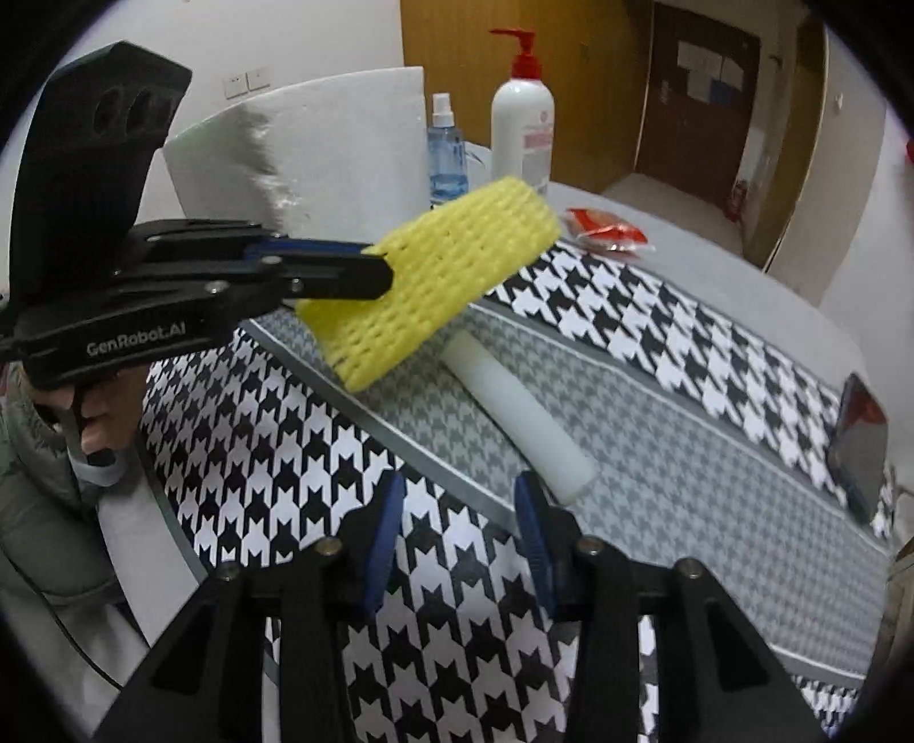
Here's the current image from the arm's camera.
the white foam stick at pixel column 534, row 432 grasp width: 2.1 centimetres
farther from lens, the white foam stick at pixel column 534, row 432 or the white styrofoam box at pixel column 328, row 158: The white styrofoam box
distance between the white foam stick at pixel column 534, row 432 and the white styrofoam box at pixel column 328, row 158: 20.6 centimetres
